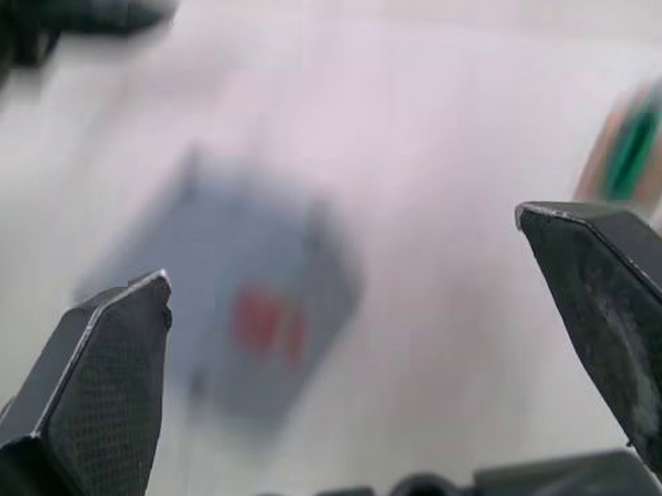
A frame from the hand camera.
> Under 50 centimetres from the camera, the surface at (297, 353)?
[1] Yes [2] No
[1]
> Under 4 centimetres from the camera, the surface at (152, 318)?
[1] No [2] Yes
[1]
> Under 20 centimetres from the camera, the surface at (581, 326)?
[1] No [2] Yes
[2]
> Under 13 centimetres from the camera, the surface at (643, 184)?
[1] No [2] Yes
[1]
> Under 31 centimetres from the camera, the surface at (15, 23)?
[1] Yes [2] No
[1]
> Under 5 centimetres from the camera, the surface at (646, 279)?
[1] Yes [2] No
[2]
